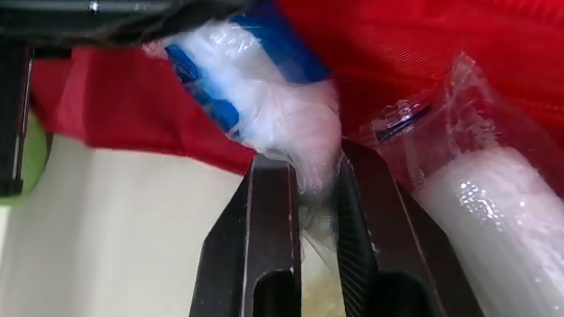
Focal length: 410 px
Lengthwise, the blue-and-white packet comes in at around 3.8 centimetres.
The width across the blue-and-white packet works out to 2.5 centimetres.
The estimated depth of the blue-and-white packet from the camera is 8.0 centimetres.
